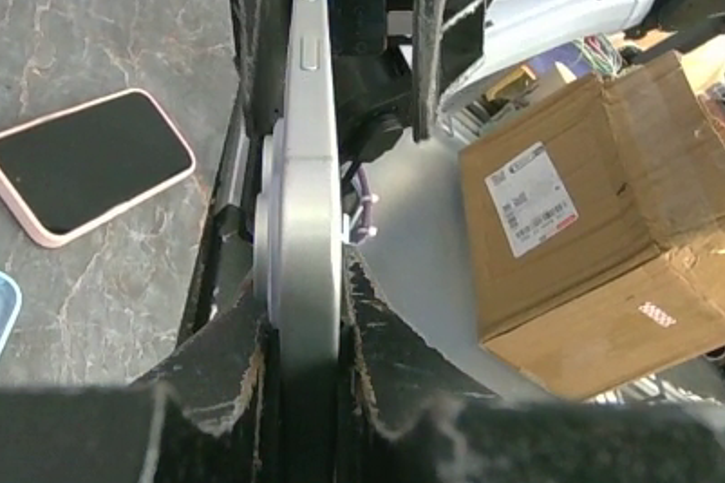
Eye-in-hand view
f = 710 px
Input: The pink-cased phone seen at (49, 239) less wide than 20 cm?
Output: Yes.
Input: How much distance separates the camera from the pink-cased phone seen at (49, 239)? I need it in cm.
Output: Its depth is about 40.3 cm.
